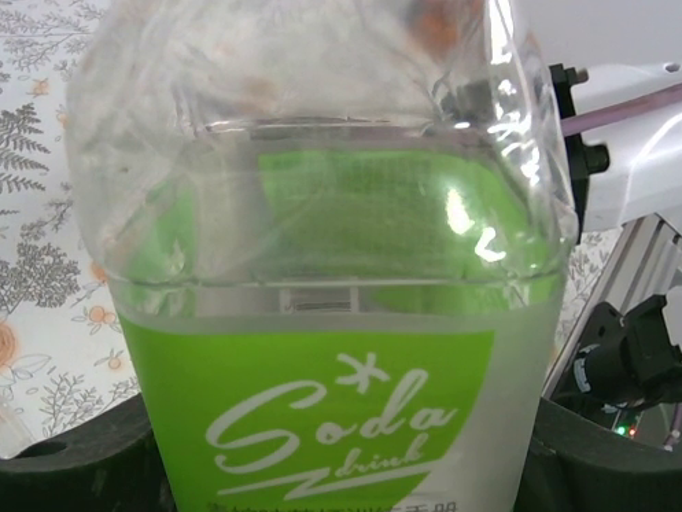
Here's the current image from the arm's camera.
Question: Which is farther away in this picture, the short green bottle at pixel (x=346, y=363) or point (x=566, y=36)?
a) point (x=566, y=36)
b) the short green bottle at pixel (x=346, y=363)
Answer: a) point (x=566, y=36)

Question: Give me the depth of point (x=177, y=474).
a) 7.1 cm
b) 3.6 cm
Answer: a) 7.1 cm

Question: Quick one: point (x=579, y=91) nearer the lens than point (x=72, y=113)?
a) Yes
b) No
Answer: a) Yes

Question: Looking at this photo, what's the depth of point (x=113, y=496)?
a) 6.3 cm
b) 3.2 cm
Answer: a) 6.3 cm

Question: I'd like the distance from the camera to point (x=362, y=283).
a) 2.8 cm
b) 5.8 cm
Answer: b) 5.8 cm

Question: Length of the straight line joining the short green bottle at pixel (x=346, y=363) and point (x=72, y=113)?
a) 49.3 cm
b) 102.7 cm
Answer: a) 49.3 cm

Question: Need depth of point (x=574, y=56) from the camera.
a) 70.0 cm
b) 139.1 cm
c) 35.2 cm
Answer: a) 70.0 cm

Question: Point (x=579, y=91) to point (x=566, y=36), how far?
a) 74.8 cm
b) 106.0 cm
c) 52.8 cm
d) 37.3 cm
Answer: c) 52.8 cm

